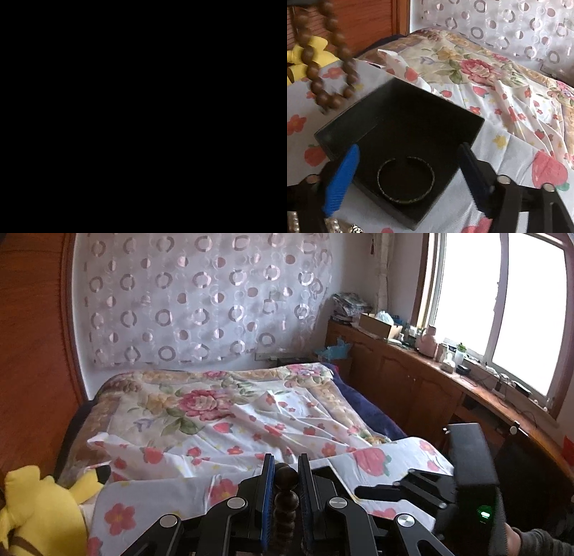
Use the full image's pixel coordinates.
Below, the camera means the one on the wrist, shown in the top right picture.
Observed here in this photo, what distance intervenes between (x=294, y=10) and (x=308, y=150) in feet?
2.341

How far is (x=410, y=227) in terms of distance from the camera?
0.127 metres

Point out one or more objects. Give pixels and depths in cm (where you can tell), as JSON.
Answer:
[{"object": "silver bangle", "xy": [405, 181]}, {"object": "open black box", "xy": [409, 120], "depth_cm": 22.4}, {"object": "brown bead bracelet", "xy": [326, 54]}]

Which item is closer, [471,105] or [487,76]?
[471,105]

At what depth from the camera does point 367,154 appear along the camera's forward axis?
18.7 cm

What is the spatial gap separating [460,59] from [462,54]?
3.21 inches

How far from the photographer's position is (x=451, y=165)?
0.190 m

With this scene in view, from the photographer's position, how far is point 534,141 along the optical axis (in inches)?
20.67

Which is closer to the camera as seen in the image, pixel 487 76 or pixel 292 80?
pixel 292 80

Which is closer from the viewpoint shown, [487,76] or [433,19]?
[487,76]

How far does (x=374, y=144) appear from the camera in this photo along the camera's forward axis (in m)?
0.197

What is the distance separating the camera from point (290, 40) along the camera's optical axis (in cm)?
52.6

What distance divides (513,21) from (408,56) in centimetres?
131.0

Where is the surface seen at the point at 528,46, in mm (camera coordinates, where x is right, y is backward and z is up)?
(1091, -1490, 709)

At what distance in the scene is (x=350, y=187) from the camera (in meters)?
0.161

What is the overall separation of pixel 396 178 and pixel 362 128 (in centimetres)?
7.5

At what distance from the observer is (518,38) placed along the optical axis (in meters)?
1.499

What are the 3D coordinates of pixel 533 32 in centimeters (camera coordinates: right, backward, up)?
(111.3, -136.4, 82.6)
